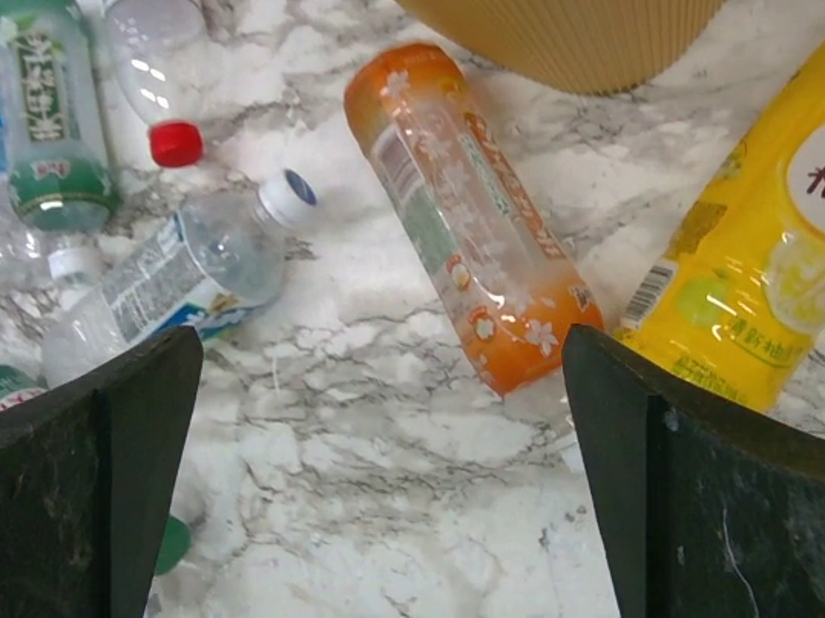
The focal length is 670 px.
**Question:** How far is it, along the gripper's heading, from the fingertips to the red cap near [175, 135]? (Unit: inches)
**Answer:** 9.3 in

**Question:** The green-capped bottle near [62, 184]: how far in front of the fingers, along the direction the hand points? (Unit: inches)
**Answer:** 8.9 in

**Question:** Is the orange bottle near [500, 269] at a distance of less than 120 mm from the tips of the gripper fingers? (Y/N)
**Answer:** N

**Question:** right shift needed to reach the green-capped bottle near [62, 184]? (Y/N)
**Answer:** N

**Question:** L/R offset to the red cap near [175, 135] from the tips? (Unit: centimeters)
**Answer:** 13.3 cm to the left

